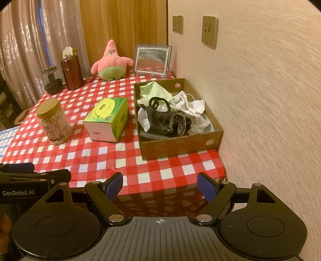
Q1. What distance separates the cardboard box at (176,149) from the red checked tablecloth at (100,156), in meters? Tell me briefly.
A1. Best guess: 0.210 meters.

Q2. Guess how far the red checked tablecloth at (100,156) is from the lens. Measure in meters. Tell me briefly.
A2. About 0.393 meters from the camera.

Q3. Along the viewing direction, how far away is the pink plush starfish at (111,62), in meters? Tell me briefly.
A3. Roughly 0.684 meters.

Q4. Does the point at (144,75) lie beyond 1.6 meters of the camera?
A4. nope

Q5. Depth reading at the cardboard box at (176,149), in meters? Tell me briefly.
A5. About 0.372 meters.

